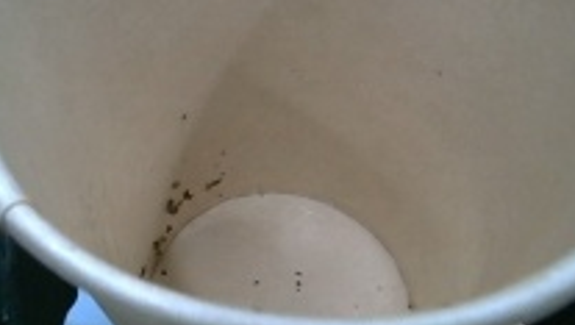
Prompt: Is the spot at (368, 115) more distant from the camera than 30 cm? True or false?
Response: false

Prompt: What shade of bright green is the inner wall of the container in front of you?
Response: It isn't green; it's tan

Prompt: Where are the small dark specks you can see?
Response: Inside the round container

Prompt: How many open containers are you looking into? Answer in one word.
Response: One

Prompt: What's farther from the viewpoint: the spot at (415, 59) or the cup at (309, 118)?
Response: The cup at (309, 118) lies farther out.

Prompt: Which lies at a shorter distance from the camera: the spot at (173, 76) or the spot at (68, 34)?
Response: Going with the spot at (68, 34).

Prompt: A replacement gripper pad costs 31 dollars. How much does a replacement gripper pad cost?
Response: 31 dollars

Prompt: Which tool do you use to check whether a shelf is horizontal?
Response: A spirit level

